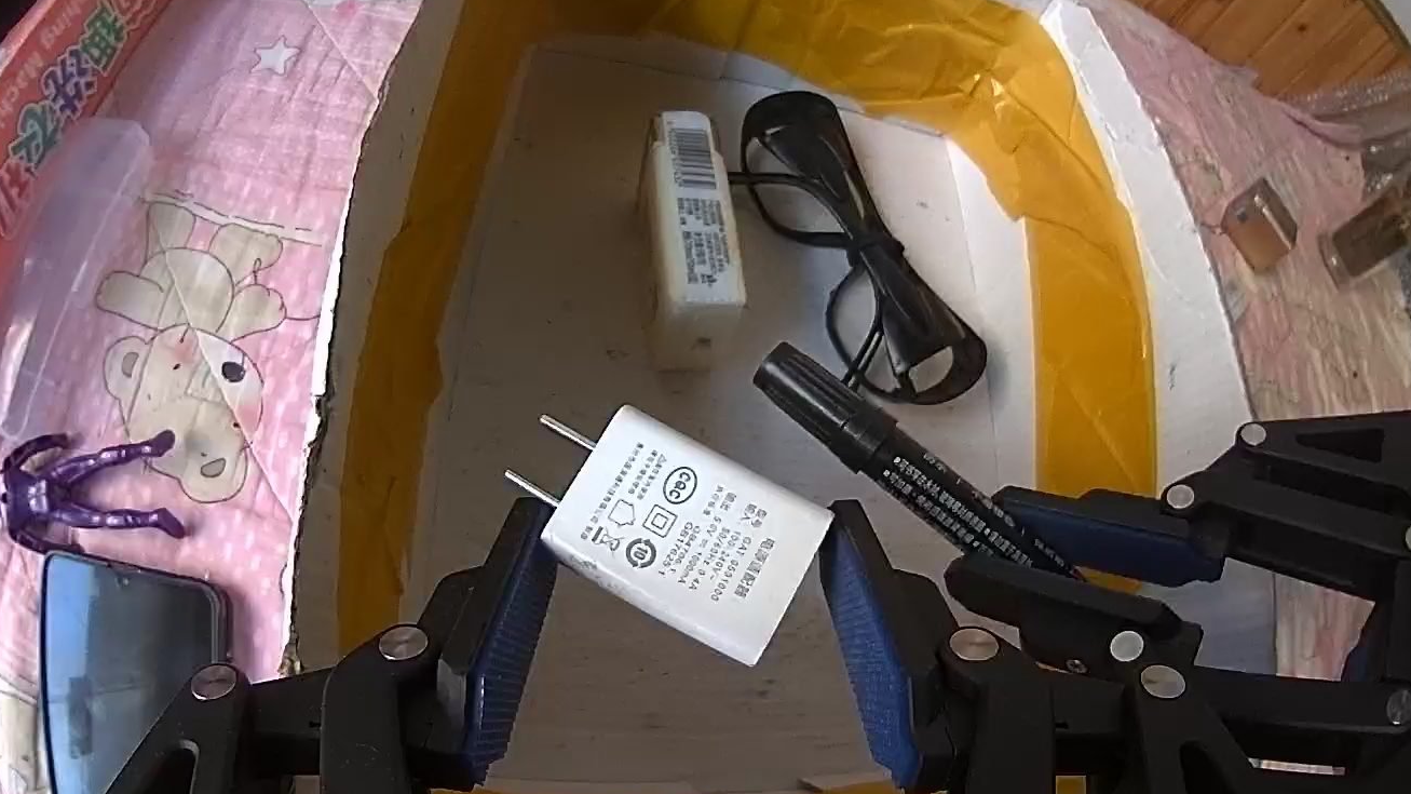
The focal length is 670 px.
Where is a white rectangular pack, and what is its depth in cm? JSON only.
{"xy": [693, 232], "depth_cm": 19.9}
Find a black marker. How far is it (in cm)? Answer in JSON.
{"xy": [866, 440], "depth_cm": 14.2}
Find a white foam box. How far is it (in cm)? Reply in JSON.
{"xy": [391, 148], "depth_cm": 13.4}
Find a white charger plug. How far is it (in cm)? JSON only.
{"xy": [663, 489], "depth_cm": 10.7}
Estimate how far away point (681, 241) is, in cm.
19.7
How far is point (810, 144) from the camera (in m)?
0.263
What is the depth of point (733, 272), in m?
0.197
